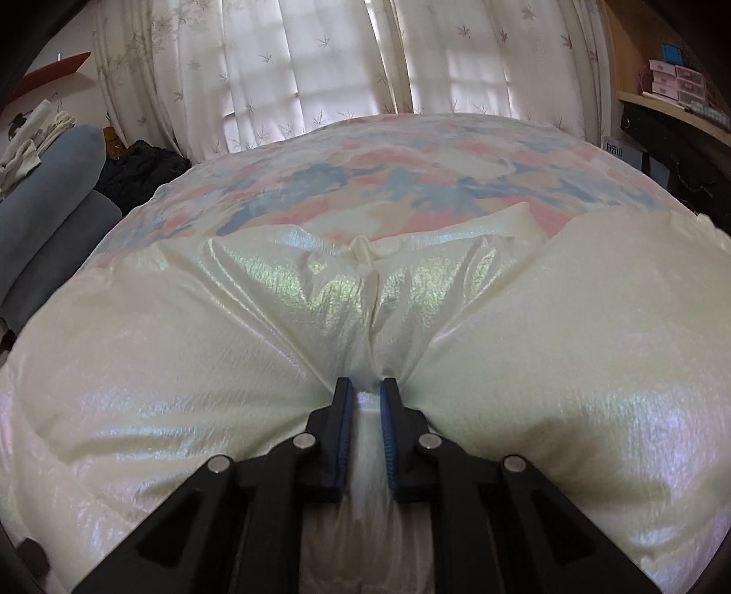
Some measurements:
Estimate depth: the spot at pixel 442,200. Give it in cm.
28.1 cm
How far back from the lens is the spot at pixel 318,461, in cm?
7.0 cm
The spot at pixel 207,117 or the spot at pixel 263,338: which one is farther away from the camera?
the spot at pixel 207,117
